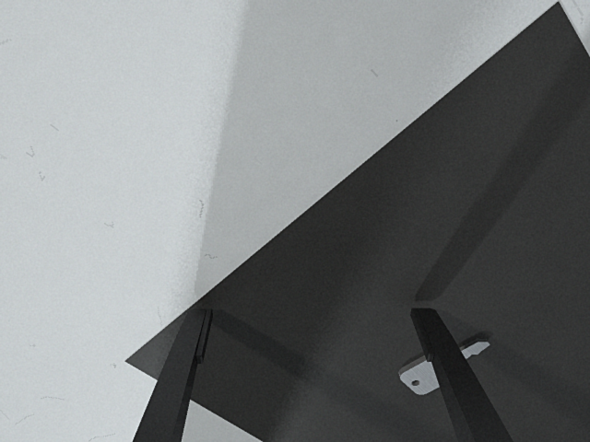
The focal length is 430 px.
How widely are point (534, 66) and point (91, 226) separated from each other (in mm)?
159

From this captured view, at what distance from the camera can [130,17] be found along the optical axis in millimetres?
122

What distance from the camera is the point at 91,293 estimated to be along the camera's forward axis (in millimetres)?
174

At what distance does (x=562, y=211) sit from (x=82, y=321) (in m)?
0.197

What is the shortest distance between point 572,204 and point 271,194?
0.110 meters

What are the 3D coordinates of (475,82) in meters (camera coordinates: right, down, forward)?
(0.056, -0.043, 0.133)

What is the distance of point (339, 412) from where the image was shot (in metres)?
0.215

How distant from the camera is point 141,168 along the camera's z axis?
0.146m

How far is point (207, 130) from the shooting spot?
14.0 cm

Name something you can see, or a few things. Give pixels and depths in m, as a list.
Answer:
- key (424, 373): 0.197 m

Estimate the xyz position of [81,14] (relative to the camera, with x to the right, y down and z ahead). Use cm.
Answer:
(-6.1, -5.9, 12.2)

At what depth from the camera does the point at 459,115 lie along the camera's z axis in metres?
0.138

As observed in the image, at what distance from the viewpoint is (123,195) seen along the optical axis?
0.496 ft

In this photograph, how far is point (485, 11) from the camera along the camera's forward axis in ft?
0.404
